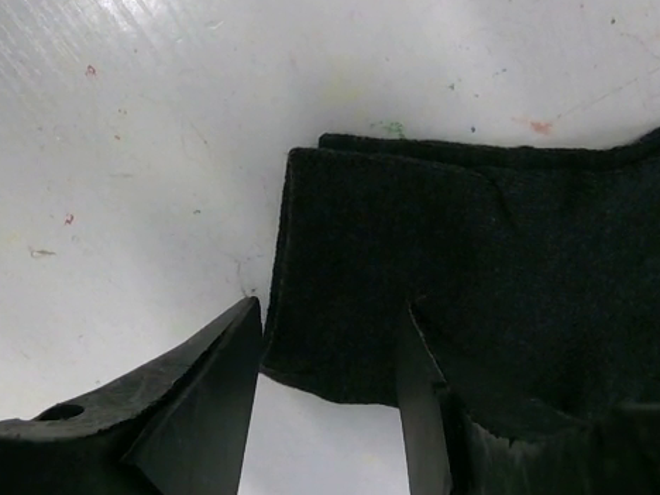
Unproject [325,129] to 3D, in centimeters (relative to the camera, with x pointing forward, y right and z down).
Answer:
(14.5, -0.1, -3.1)

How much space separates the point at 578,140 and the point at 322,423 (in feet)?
0.400

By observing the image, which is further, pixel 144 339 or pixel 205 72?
pixel 144 339

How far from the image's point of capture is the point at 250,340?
13.8 centimetres

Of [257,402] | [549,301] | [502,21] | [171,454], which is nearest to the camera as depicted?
[171,454]

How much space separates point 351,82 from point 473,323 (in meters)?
0.078

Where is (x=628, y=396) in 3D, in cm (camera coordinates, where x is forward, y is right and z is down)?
(17.4, 9.5, 4.8)

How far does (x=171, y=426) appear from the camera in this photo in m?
0.078

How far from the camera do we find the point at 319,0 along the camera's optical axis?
131mm

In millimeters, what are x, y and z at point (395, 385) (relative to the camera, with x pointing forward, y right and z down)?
(177, 21, 44)

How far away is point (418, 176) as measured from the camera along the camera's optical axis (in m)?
0.145

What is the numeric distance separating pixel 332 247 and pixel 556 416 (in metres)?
0.089

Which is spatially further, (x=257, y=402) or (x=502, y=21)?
(x=257, y=402)

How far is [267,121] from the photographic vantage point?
0.474 ft

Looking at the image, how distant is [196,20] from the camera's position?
0.437ft

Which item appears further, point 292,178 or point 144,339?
point 144,339

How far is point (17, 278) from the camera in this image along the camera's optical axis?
0.165 metres

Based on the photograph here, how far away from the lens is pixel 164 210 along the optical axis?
0.156m

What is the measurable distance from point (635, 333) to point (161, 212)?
0.144m

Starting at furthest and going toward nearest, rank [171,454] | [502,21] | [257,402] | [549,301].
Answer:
[257,402] > [549,301] > [502,21] > [171,454]

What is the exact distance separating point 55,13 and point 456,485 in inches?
5.27

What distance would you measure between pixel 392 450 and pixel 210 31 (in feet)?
0.489

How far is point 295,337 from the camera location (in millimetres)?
167
